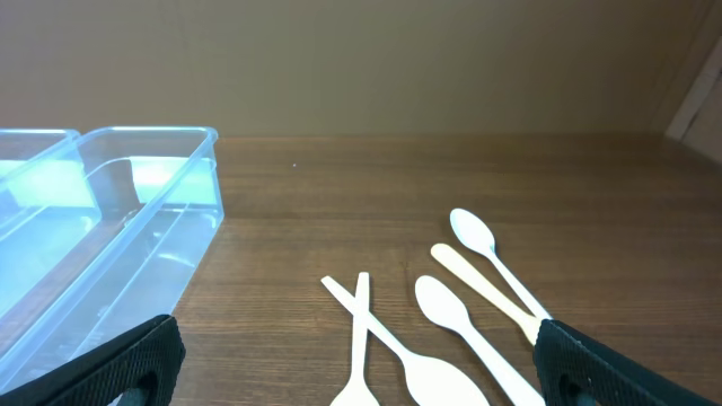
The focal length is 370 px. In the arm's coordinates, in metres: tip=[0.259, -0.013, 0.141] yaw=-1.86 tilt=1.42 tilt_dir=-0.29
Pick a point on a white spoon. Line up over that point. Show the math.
White spoon: at (440, 385)
Going straight down, the gripper lands: below the picture
Offset right in the picture ≈ 0.055 m
Offset up in the picture ≈ 0.075 m
Picture right, in the arm's axes = (cos(yaw), sin(yaw)) = (cos(-1.86), sin(-1.86)) = (-0.285, -0.958)
Picture up, in the arm's axes = (-sin(yaw), cos(yaw)) = (0.958, -0.285)
Move = offset right · picture right + offset up · picture up = 0.055 · (-0.285, -0.958) + 0.075 · (0.958, -0.285) = (0.056, -0.074) m
Target = tip + move = (0.259, -0.013) + (0.056, -0.074) = (0.315, -0.087) m
Distance to move = √(0.056² + (-0.074)²) = 0.093 m
Lined up already (within 0.02 m)? 0.093 ≥ 0.02, so no
